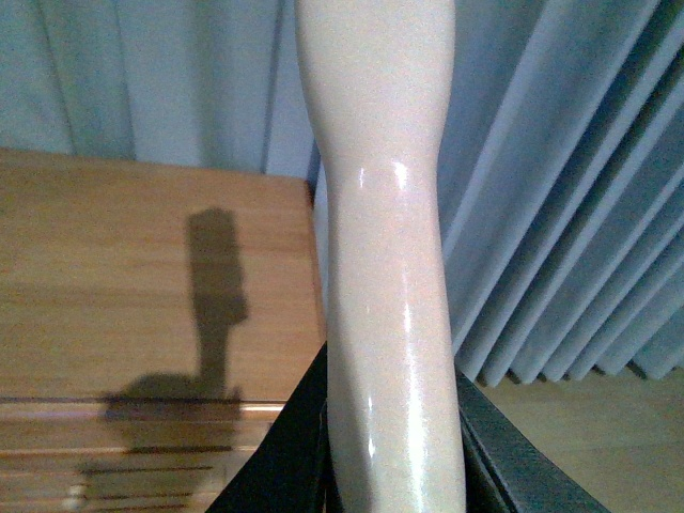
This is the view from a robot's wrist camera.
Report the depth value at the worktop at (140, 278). around 46.2 centimeters
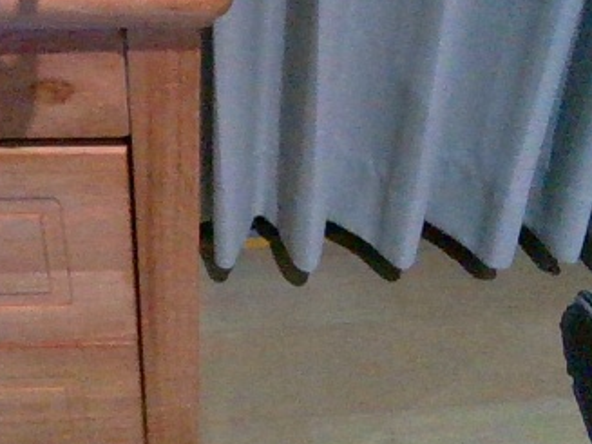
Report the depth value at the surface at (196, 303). around 46.6 centimeters
